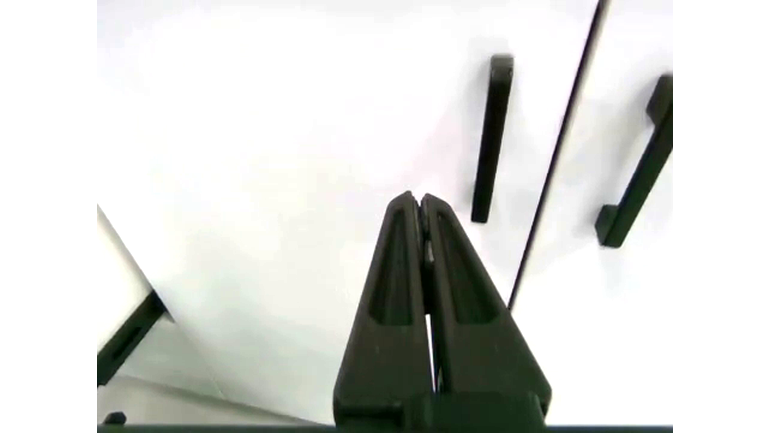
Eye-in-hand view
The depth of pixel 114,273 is forty-two centimetres.
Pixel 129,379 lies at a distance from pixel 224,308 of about forty-four centimetres.
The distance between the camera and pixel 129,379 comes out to seventy-three centimetres.
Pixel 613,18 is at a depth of nineteen centimetres.
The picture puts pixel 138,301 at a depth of forty-five centimetres.
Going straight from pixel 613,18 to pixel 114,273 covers forty-eight centimetres.
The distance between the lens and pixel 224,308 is forty-six centimetres.
